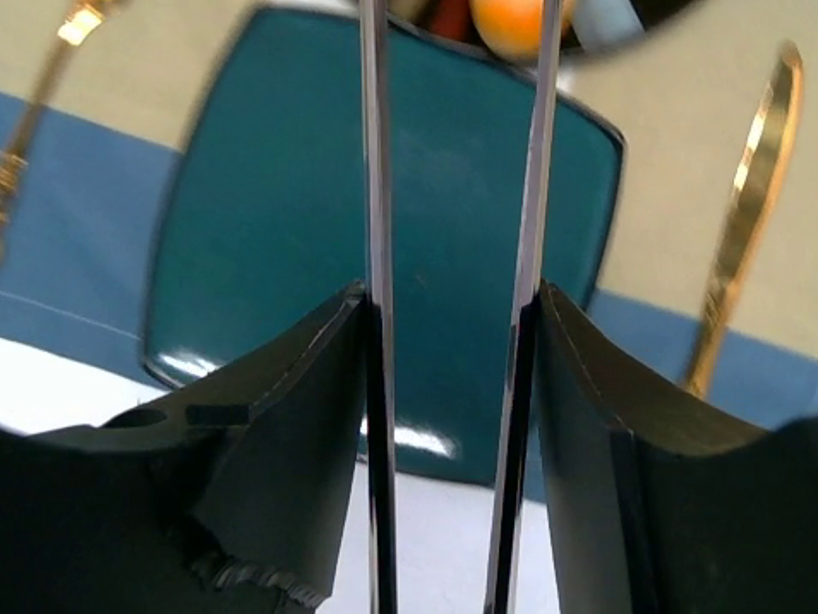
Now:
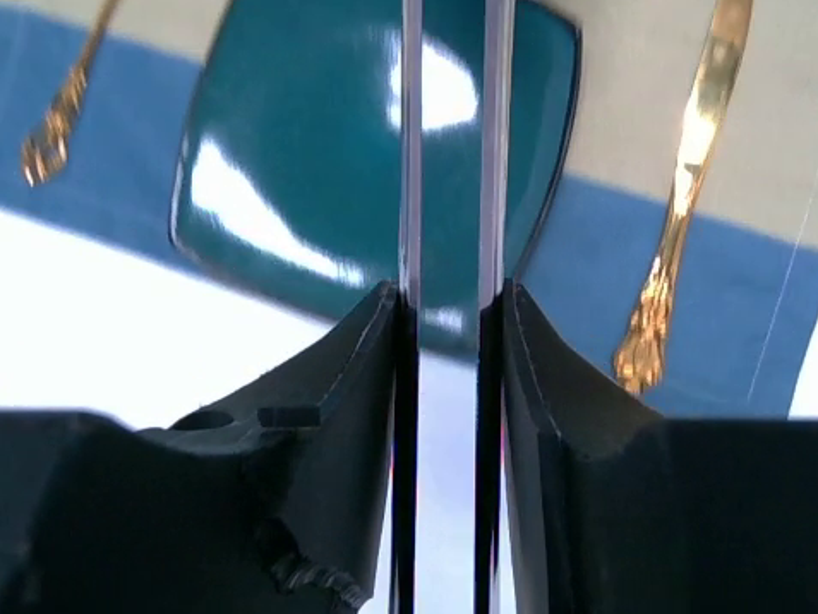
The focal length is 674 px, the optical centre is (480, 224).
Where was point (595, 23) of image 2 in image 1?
[636, 128]
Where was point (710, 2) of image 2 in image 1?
[757, 104]
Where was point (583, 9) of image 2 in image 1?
[623, 113]
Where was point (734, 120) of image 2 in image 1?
[773, 233]
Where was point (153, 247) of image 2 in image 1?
[119, 367]
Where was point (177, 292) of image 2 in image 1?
hidden
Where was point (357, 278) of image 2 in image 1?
hidden
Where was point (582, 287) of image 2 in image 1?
hidden
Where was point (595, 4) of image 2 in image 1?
[637, 108]
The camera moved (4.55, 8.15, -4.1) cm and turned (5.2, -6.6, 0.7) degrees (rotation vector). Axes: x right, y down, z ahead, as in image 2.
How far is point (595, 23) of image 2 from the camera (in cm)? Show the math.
Match in image 1: (636, 128)
Lens distortion: small
With the camera's turn undone = (636, 128) rotated by (-5.2, 6.6, -0.7) degrees = (718, 185)
Shift in y = 185 - 23 = 162 px
Pixels from centre = 185 - 224 = -39 px
Depth = (focal length * move down - pixels from centre * move ahead) / shift = (674 * 8.15 - (-39) * (-4.1)) / 162 = (5493.1 - 159.9) / 162 = 5333.2 / 162 = 32.9 cm
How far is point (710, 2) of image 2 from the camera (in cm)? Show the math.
Match in image 1: (757, 104)
Lens distortion: small
With the camera's turn undone = (757, 104) rotated by (-5.2, 6.6, -0.7) degrees = (847, 157)
Shift in y = 157 - 2 = 155 px
Pixels from centre = 157 - 224 = -67 px
Depth = (focal length * move down - pixels from centre * move ahead) / shift = (674 * 8.15 - (-67) * (-4.1)) / 155 = (5493.1 - 274.7) / 155 = 5218.4 / 155 = 33.7 cm
